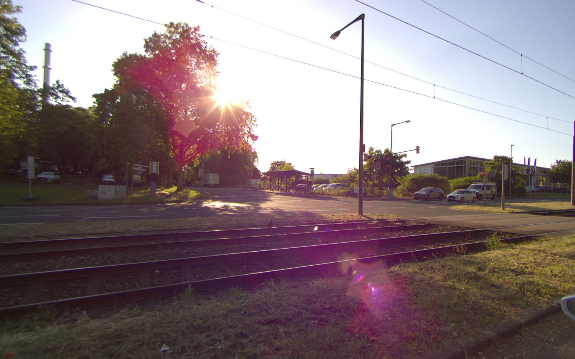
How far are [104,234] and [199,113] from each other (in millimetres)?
27537

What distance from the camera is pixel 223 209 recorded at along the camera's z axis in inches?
688

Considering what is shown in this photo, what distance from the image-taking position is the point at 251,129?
4527 centimetres

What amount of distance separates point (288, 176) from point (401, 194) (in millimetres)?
21830

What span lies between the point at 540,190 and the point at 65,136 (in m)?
105

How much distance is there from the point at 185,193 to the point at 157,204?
1245cm

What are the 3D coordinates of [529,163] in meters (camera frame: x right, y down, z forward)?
(57.20, -4.21, 70.28)

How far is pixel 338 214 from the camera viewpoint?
13.7 metres

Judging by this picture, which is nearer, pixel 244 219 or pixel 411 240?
pixel 411 240

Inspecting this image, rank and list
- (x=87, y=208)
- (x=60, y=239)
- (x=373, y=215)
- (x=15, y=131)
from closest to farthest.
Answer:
(x=60, y=239)
(x=373, y=215)
(x=87, y=208)
(x=15, y=131)

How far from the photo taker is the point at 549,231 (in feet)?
32.4

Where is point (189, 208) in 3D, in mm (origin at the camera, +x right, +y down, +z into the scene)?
(-6063, 1544, 17838)

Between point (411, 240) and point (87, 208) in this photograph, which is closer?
point (411, 240)

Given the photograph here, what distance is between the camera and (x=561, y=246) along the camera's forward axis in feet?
22.3

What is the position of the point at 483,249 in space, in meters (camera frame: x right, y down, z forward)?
(4.72, 1.58, 7.20)

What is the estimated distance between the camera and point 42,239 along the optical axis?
23.5ft

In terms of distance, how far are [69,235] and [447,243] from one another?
34.0ft

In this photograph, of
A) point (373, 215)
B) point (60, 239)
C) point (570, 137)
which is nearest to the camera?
point (60, 239)

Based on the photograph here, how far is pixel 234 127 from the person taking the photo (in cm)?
3784

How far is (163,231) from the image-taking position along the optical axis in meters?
9.08

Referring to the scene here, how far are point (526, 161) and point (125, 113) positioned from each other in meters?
82.7

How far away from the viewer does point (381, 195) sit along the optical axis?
40.5m

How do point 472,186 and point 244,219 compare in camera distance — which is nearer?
point 244,219
